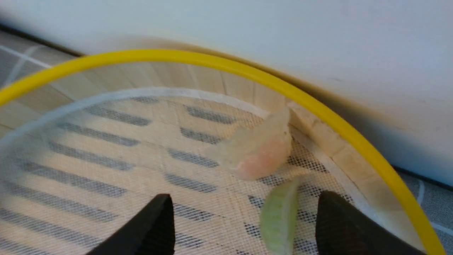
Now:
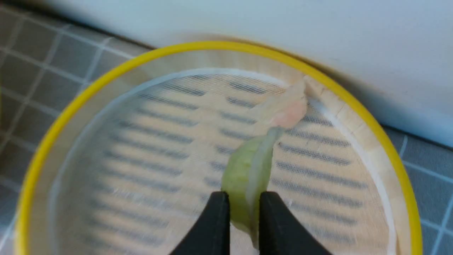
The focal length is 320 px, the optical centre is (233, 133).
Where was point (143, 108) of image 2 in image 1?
[60, 142]
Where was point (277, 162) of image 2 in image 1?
[248, 225]
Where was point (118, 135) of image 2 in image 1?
[17, 183]
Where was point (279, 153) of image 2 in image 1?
[250, 211]
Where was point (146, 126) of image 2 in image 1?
[60, 168]
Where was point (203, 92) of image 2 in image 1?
[147, 120]
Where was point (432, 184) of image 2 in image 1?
out of view
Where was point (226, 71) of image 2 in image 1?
[180, 92]
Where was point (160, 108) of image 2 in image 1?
[83, 142]
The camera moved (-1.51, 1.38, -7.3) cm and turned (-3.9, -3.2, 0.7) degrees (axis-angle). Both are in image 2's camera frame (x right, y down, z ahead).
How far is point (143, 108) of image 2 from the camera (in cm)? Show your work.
Same point in image 1: (60, 142)
Lens distortion: small
With the camera's turn undone = (60, 142) rotated by (3.9, 3.2, -0.7) degrees = (82, 122)
Shift in x = 82 - 143 = -61 px
Pixels from centre = 82 - 233 = -151 px
Depth = (focal length * move right - pixels from centre * move ahead) / shift = (320 * (-1.51) - (-151) * (-7.3)) / (-61) = (-483.2 - 1102.3) / (-61) = -1585.5 / (-61) = 26.0 cm
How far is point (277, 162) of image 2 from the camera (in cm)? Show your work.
Same point in image 1: (248, 225)
Lens distortion: small
With the camera's turn undone = (248, 225) rotated by (3.9, 3.2, -0.7) degrees = (267, 202)
Shift in y = 202 - 162 = 40 px
Pixels from centre = 202 - 133 = 69 px
Depth = (focal length * move down - pixels from centre * move ahead) / shift = (320 * 1.38 - 69 * (-7.3)) / 40 = (441.6 - (-503.7)) / 40 = 945.3 / 40 = 23.6 cm
